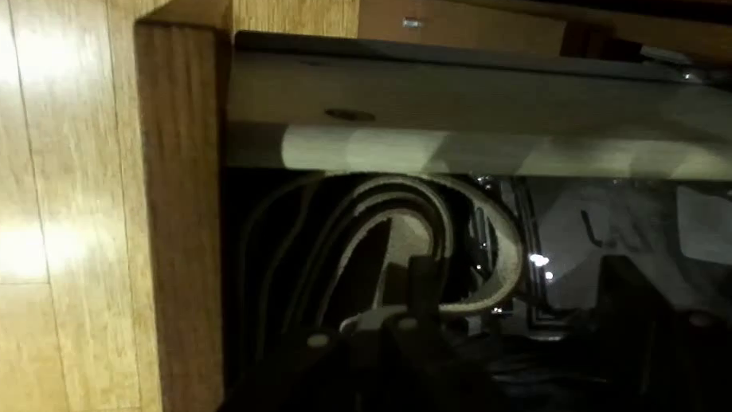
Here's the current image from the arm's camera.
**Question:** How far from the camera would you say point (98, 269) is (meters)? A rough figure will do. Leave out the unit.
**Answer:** 1.19

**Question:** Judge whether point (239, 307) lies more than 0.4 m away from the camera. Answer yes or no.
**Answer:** no

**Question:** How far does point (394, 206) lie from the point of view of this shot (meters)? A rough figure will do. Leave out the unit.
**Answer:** 0.21

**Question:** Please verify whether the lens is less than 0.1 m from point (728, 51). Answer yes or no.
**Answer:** no

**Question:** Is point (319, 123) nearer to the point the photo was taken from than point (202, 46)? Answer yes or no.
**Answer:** no

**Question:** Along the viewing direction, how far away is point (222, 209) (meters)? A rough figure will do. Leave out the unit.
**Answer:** 0.14

